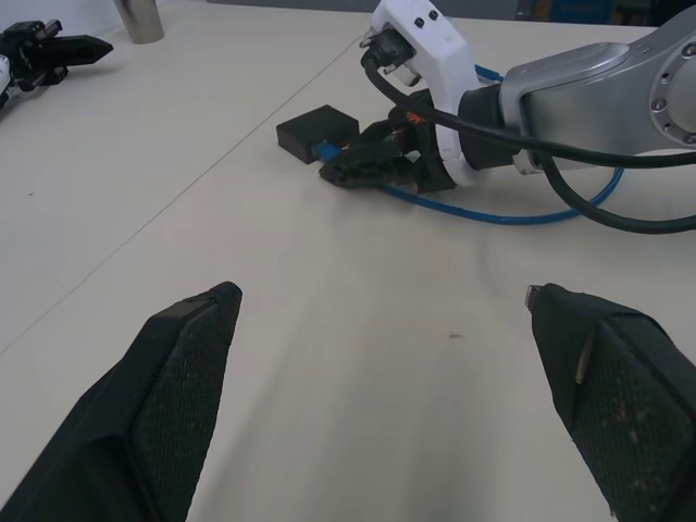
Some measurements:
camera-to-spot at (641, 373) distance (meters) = 0.063
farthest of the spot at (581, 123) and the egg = no egg in this image
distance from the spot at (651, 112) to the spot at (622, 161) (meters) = 0.025
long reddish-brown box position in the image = not visible
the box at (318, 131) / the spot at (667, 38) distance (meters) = 0.228
